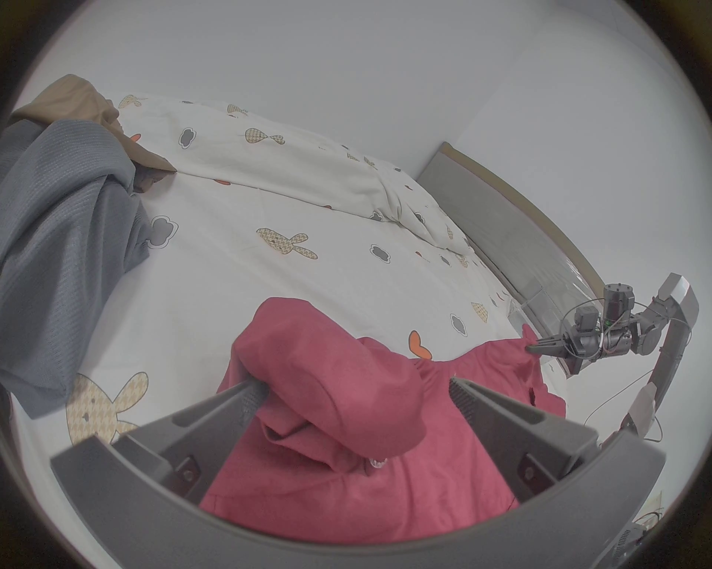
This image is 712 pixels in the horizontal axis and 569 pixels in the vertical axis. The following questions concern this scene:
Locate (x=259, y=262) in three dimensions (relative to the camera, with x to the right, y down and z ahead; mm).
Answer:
(-104, -25, 193)

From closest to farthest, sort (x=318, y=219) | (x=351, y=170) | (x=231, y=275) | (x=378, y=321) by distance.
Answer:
(x=231, y=275) → (x=378, y=321) → (x=318, y=219) → (x=351, y=170)

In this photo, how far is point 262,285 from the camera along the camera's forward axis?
0.177 meters

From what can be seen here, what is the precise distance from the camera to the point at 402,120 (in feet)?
2.597

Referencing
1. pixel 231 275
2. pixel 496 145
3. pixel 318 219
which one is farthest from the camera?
pixel 496 145

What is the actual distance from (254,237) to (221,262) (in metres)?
0.061

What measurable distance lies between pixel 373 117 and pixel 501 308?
0.971 m

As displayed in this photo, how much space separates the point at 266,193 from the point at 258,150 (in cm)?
9.1

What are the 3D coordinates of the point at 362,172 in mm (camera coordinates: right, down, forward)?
(15, -258, 401)

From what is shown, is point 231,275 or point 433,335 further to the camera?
point 433,335

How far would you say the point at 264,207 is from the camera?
27.3 centimetres

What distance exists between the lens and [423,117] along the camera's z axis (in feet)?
2.670

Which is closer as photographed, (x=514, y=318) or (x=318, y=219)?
(x=318, y=219)

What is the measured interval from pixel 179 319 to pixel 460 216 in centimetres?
124.3

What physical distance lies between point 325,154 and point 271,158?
0.377 feet

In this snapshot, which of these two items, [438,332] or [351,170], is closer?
[438,332]

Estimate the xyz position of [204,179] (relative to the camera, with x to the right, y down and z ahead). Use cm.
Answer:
(-25.5, -17.9, 24.5)

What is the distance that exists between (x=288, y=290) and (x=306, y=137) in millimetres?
650

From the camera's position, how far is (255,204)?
0.268 meters

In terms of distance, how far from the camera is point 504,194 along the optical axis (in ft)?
2.651

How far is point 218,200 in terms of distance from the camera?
0.227 metres

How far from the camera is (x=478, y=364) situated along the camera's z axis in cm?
25.8

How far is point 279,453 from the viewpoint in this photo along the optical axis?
3.47 inches
